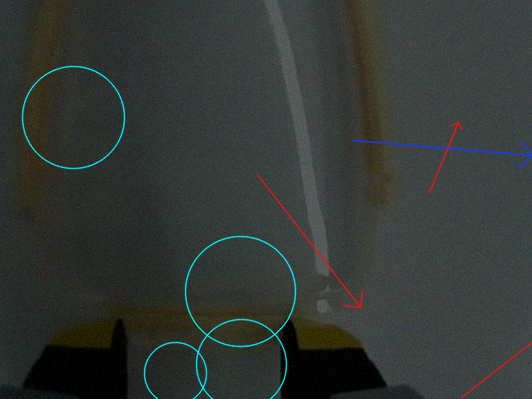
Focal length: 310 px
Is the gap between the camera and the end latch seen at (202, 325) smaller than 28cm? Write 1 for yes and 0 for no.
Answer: 1
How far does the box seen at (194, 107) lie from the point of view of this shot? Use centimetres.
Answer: 11.8cm.
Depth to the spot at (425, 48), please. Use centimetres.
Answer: 14.2cm.
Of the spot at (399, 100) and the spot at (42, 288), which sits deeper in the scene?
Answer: The spot at (399, 100).
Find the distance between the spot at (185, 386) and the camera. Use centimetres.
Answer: 12.1cm.
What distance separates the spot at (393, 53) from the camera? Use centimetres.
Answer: 13.7cm.
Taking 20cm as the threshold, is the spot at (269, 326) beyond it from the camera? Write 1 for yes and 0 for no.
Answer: 0
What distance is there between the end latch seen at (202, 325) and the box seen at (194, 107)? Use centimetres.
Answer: 8.9cm.
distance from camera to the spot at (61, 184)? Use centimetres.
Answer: 10.7cm.
